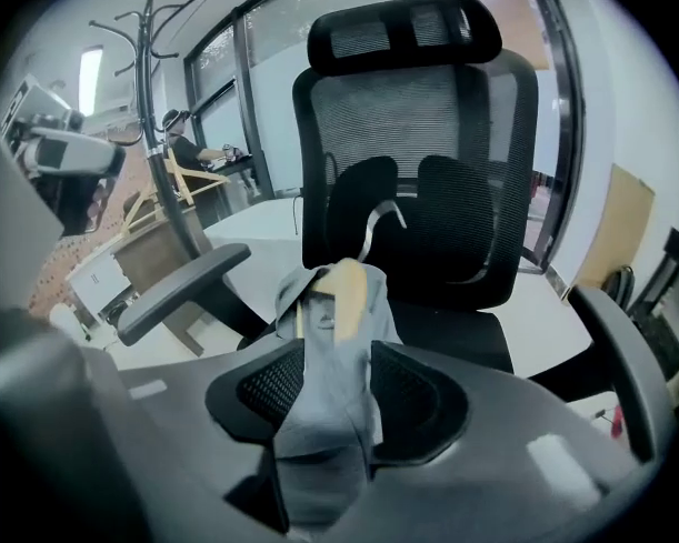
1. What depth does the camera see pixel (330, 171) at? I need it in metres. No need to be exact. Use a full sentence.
Seen from the camera, pixel (330, 171) lies at a depth of 0.32 metres.
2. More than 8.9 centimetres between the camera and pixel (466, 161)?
Yes
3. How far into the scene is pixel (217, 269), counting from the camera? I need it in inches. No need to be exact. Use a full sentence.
Pixel (217, 269) sits 9 inches from the camera.
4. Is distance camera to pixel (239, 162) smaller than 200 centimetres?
Yes
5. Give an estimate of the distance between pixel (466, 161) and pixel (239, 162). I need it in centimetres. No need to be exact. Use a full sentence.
distance from pixel (466, 161) to pixel (239, 162) is roughly 187 centimetres
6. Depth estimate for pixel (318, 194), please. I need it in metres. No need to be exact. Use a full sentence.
In this image, the depth of pixel (318, 194) is roughly 0.35 metres.
